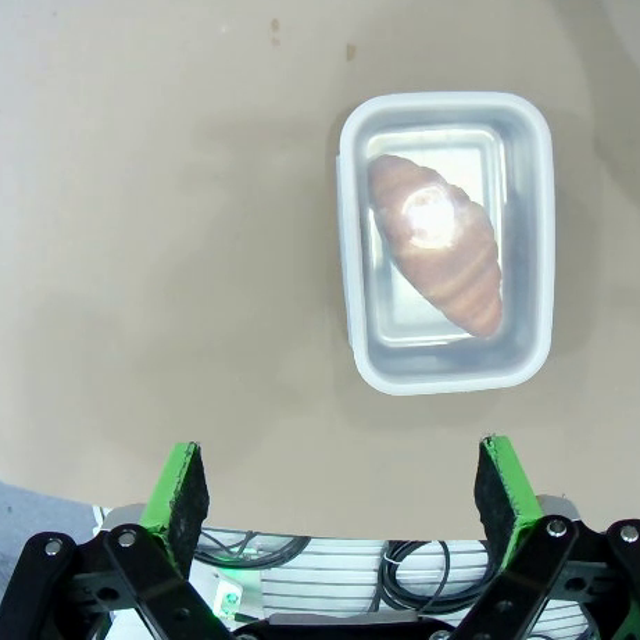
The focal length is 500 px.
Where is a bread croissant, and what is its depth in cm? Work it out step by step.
Pixel: (438, 231)
Edge pixels: (396, 264), (489, 220)
Span in the image = √((489 - 396)² + (264 - 220)²) = 103 px
True span ≈ 6.9 cm
Distance = focal length × true span / span in the image = 500 × 6.9 / 103 = 33.5 cm
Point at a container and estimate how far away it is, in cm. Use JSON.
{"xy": [483, 140], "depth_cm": 33.5}
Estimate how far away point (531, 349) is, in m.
0.347
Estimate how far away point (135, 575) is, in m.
0.081
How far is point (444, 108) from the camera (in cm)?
30.9
